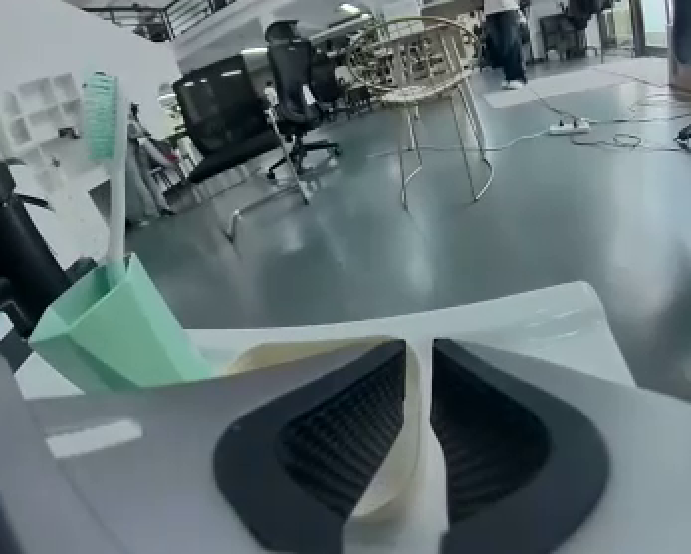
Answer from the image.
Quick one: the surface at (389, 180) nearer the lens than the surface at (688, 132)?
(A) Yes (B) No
B
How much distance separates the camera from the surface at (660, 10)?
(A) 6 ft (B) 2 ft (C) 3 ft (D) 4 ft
D
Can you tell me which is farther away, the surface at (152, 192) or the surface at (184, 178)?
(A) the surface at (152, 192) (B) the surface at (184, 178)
B
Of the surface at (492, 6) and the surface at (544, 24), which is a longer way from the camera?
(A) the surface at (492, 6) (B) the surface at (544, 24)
B
